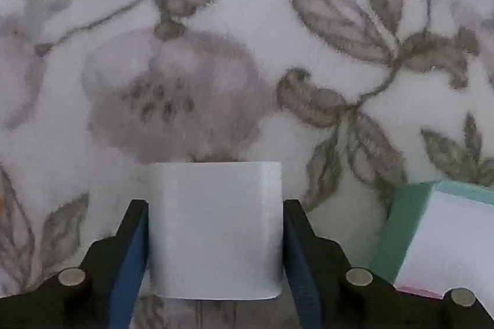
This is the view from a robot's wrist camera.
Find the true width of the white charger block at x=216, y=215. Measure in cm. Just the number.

4.0

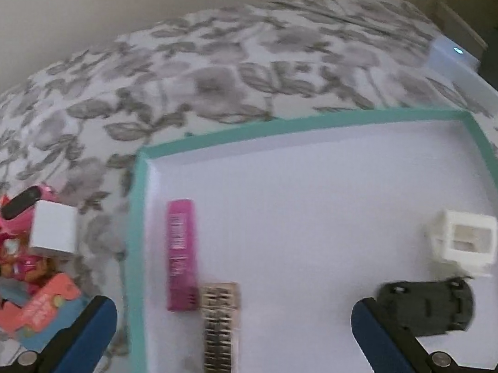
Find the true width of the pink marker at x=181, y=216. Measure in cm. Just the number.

2.0

